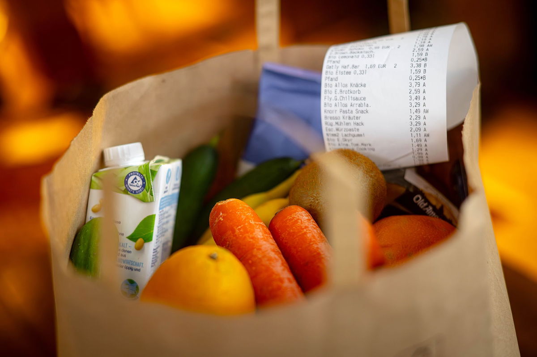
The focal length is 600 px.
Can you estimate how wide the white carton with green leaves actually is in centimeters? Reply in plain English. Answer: Around 6.7 cm across.
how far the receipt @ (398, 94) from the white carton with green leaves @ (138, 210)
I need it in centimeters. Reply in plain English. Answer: They're about 22.0 cm apart.
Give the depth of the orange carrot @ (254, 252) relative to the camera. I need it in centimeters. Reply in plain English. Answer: Somewhere near 39.9 cm.
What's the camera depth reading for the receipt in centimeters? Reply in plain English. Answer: 46.9 cm, roughly.
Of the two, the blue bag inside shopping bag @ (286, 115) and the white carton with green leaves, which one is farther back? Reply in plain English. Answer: The blue bag inside shopping bag, it's more distant.
